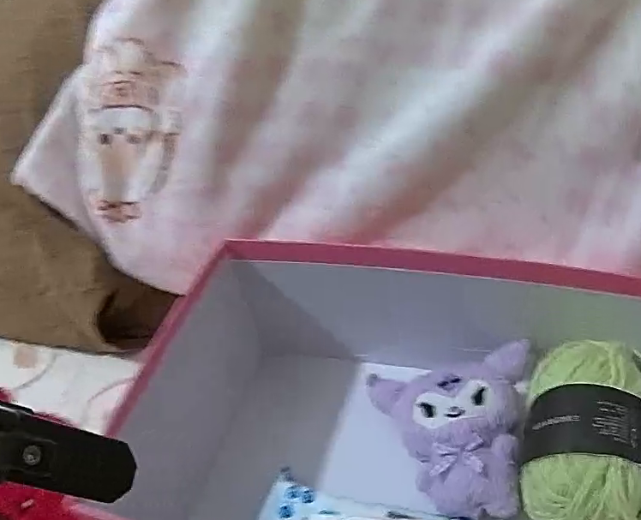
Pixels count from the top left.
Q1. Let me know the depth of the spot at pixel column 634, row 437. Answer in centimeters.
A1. The spot at pixel column 634, row 437 sits about 29.8cm away.

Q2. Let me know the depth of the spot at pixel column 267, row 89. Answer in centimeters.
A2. The spot at pixel column 267, row 89 sits about 41.6cm away.

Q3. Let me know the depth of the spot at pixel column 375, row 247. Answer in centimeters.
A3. The spot at pixel column 375, row 247 sits about 39.1cm away.

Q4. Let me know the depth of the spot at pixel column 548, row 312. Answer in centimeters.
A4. The spot at pixel column 548, row 312 sits about 37.2cm away.

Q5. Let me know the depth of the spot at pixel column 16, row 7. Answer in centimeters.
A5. The spot at pixel column 16, row 7 sits about 57.4cm away.

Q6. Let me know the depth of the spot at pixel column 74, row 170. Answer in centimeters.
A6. The spot at pixel column 74, row 170 sits about 49.2cm away.

